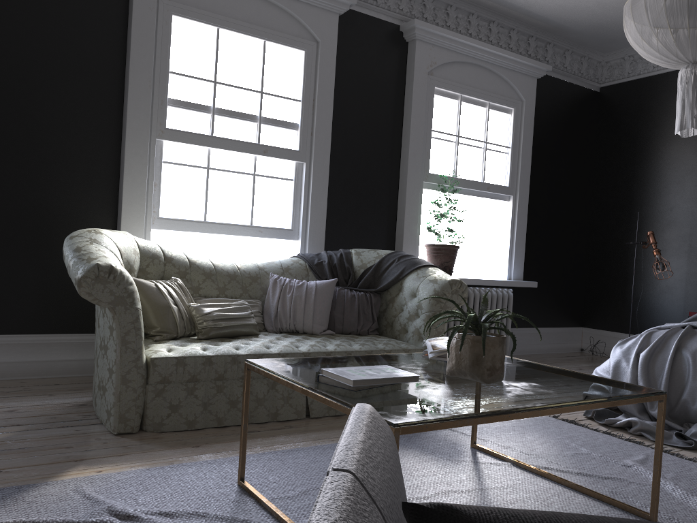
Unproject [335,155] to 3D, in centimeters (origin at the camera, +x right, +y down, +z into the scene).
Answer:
(-12, -115, 586)

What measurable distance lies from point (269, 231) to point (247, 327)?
57.9 inches

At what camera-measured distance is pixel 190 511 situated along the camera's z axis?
2.35 m

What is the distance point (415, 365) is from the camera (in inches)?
110

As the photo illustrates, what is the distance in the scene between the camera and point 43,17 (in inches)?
175

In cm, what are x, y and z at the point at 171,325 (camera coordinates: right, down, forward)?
(-114, 33, 387)

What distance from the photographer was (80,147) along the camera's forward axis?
4.62 metres

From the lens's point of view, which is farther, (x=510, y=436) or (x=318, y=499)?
(x=510, y=436)

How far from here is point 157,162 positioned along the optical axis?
4.89 metres

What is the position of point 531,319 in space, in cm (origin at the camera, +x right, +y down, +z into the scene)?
(229, 57, 753)

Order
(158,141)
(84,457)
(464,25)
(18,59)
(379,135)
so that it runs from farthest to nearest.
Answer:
(464,25) > (379,135) > (158,141) > (18,59) > (84,457)

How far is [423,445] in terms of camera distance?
135 inches

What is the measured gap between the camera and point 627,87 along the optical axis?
25.2 ft

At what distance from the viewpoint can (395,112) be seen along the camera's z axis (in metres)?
6.22

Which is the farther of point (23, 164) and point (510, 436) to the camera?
point (23, 164)

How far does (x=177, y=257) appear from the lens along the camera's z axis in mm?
4430

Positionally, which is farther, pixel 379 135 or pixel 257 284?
pixel 379 135

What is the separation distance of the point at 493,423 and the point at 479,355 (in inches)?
69.3

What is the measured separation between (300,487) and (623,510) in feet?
4.69

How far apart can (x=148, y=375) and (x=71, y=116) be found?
7.67ft

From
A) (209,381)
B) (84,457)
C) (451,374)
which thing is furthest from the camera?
(209,381)

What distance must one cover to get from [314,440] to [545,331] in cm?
502

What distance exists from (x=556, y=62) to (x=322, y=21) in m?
3.40
